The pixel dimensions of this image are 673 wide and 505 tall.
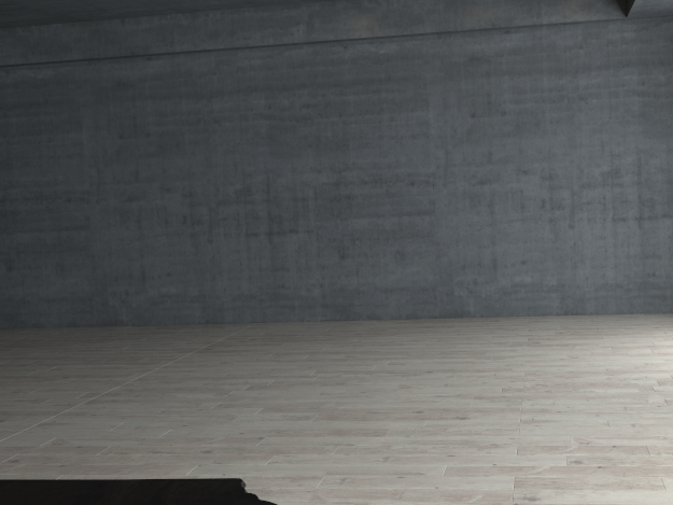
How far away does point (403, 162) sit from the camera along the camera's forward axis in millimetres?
12902

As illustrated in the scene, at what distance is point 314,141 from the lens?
13143mm

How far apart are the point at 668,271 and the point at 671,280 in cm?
12

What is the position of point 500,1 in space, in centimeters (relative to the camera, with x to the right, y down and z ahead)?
(213, -326, 1233)

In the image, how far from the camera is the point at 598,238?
12.4 metres

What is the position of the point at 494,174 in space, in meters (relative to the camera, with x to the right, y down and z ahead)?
(2.11, -1.03, 12.65)

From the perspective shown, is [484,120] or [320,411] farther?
[484,120]

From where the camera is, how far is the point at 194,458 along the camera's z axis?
637cm

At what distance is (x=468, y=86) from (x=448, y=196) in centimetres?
148

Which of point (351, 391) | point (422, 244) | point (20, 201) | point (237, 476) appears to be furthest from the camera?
point (20, 201)

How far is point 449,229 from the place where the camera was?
42.1 ft

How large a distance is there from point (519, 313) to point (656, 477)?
7374mm

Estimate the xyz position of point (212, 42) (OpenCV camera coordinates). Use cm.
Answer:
(-169, -288, 1319)

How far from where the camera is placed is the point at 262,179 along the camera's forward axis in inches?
525

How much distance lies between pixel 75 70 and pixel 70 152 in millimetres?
1167

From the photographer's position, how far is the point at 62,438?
714cm

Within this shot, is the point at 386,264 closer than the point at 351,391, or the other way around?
the point at 351,391

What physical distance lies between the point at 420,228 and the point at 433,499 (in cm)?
789

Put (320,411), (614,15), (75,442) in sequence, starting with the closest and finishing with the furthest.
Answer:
1. (75,442)
2. (320,411)
3. (614,15)

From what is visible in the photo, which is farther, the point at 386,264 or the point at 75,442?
the point at 386,264

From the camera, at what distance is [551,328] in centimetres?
1142

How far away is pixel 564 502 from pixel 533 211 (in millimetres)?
7898

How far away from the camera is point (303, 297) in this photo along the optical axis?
524 inches
